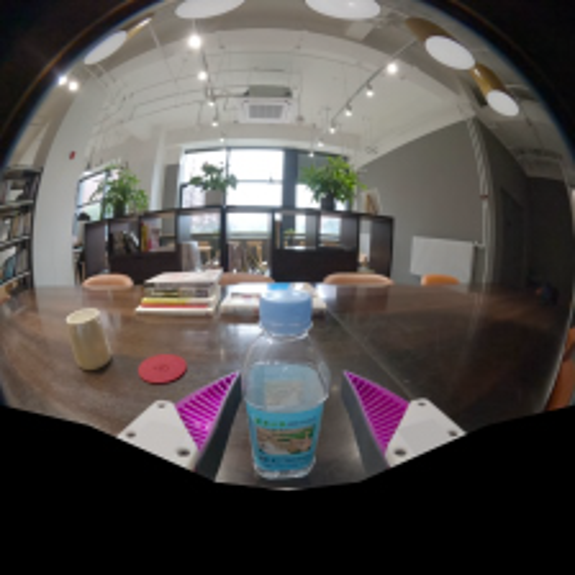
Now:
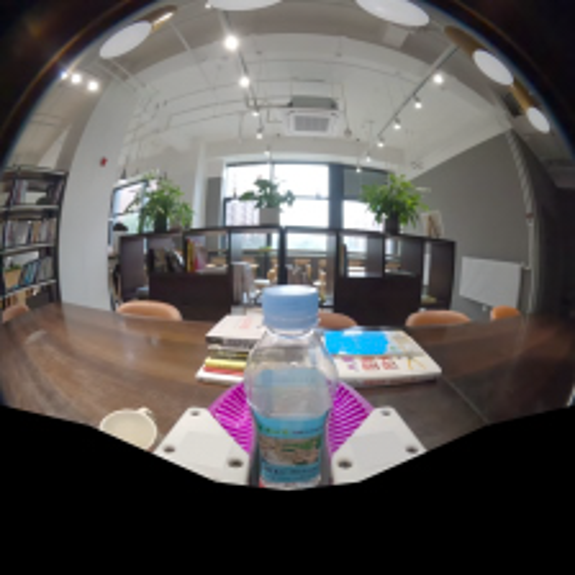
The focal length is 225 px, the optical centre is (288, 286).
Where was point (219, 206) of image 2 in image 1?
[176, 191]
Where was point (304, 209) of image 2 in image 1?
[257, 192]
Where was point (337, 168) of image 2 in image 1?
[291, 152]
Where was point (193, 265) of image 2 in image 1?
[147, 245]
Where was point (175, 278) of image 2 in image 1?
[131, 258]
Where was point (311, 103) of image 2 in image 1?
[267, 92]
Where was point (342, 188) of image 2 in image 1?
[296, 172]
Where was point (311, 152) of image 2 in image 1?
[267, 138]
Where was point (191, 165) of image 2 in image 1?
[150, 153]
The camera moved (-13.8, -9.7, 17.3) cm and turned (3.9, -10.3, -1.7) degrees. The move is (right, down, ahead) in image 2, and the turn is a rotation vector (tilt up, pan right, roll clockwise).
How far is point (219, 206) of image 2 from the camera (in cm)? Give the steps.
Same point in image 1: (176, 191)
Lens distortion: too large to triangulate
Estimated depth: about 584.9 cm
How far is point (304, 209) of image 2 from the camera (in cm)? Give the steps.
Same point in image 1: (257, 192)
Lens distortion: too large to triangulate
Estimated depth: about 588.5 cm
